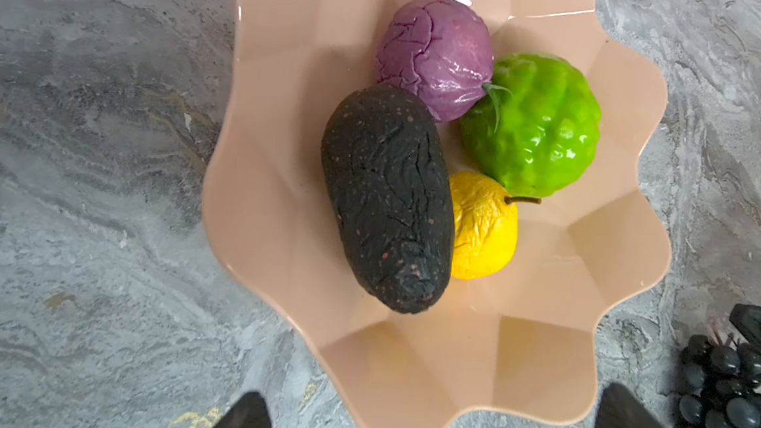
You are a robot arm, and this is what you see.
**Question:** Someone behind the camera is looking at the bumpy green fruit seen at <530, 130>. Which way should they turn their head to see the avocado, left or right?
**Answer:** left

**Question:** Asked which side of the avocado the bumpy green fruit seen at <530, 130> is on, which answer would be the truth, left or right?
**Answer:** right

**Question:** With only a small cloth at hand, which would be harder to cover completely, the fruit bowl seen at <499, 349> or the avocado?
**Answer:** the fruit bowl

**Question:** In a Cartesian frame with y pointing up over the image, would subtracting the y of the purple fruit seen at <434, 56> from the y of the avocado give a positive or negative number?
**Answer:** negative

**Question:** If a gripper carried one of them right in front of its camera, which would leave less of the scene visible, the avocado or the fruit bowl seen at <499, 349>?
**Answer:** the fruit bowl

